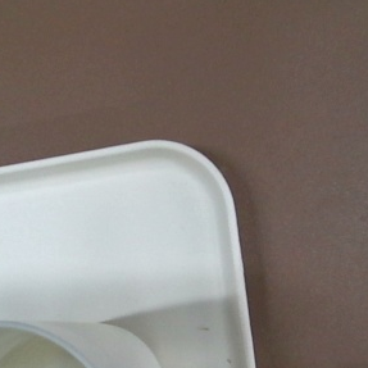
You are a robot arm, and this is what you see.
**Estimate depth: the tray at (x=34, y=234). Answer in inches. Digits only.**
8.7

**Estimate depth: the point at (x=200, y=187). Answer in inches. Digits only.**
8.3

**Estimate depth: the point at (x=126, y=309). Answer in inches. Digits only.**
8.2

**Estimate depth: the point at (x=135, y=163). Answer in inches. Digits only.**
8.5

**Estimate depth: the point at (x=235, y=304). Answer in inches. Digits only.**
7.8

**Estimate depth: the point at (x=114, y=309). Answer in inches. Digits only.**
8.3

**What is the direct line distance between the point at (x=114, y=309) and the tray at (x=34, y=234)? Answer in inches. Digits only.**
2.0

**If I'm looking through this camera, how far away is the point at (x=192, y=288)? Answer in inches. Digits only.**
8.1

